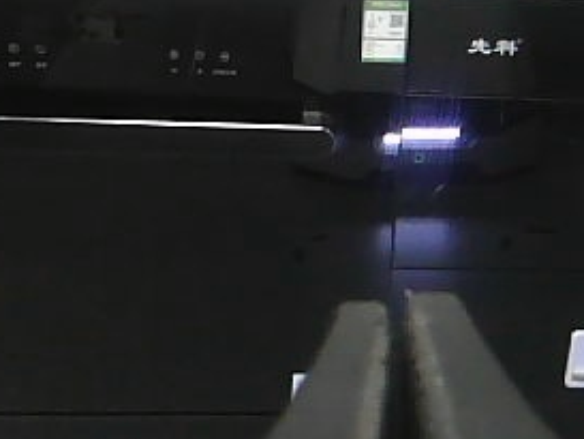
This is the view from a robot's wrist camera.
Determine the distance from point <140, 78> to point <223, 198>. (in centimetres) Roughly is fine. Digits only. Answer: 15
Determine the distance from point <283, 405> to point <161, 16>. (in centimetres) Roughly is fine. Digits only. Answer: 48
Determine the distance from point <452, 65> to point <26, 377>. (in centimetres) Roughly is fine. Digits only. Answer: 58
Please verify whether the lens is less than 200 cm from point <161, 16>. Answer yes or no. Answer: yes
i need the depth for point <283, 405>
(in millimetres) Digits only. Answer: 1237
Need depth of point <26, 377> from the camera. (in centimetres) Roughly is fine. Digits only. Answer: 121
